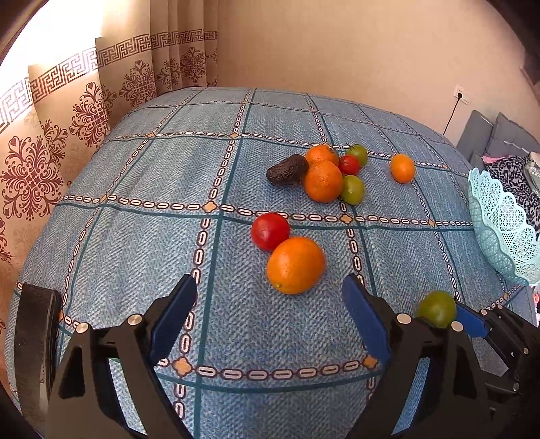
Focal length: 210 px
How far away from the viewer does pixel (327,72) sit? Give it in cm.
~85.8 centimeters
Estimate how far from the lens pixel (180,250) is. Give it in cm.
~15.1 centimeters
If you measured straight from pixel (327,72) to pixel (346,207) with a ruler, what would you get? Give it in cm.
~104.3 centimeters
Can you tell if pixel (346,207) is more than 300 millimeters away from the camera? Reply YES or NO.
NO
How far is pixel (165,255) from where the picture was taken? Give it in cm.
~14.7 centimeters
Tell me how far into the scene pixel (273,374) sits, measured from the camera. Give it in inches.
~4.1 inches
